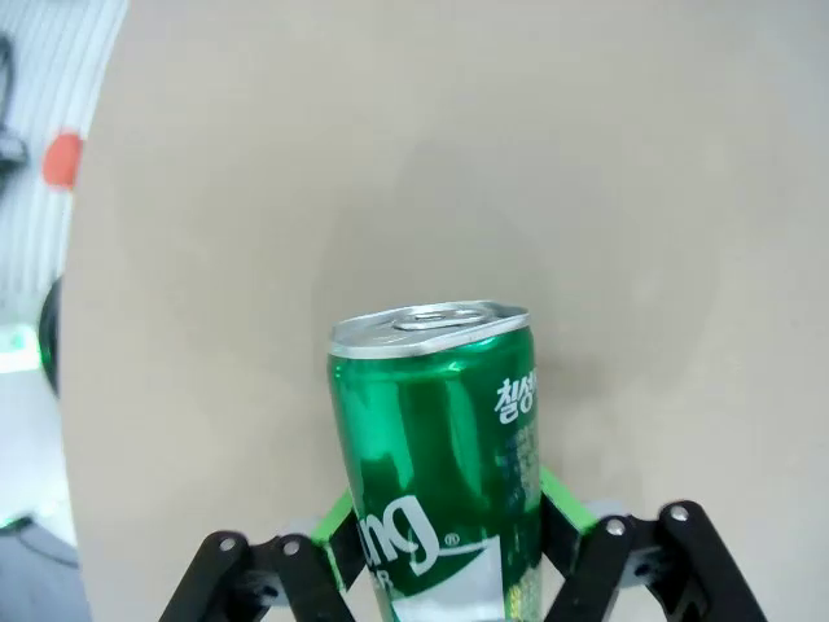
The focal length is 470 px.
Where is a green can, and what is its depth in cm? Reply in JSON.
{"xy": [433, 381], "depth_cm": 8.3}
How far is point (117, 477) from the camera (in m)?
0.177
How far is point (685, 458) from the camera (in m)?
0.139
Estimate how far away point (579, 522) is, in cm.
9.6
